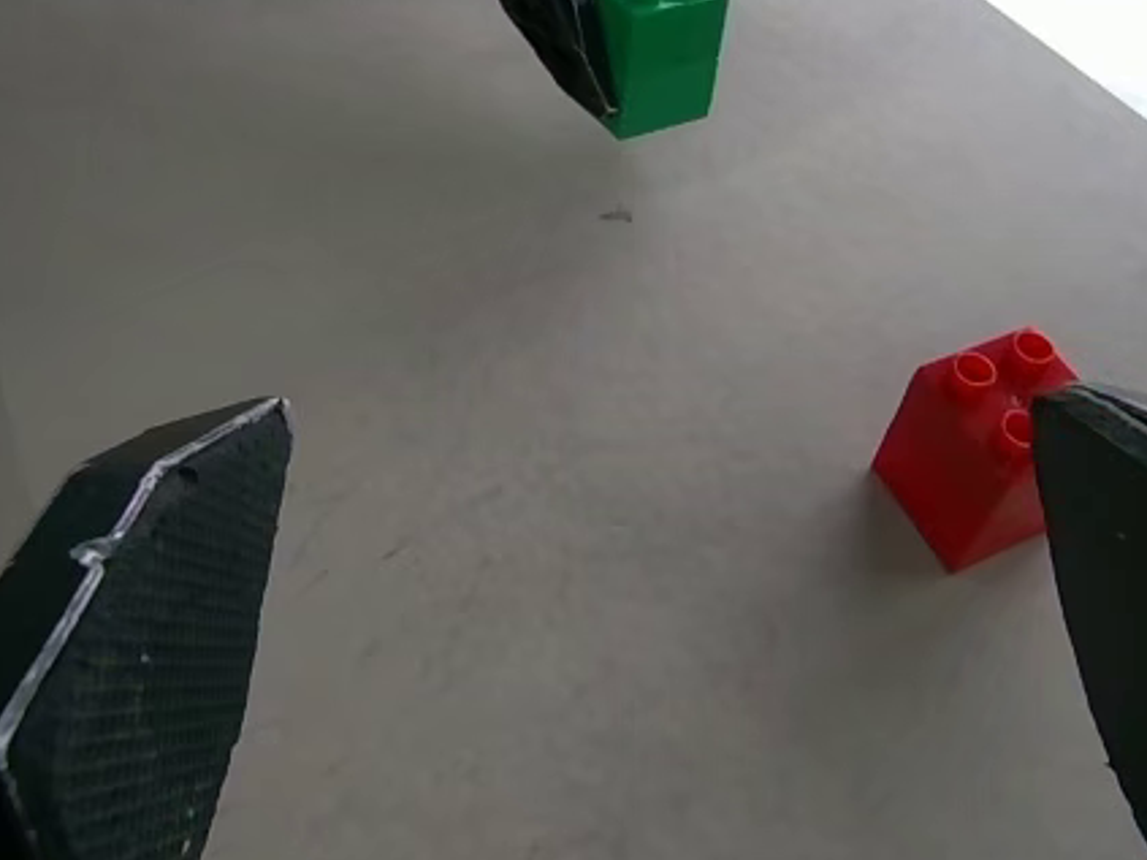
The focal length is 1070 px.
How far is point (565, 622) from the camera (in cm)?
21.1
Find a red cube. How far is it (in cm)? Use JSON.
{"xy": [953, 459], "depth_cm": 21.1}
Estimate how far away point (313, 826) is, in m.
0.185
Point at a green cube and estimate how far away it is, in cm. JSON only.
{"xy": [662, 9], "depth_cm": 26.2}
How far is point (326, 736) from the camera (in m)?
0.195
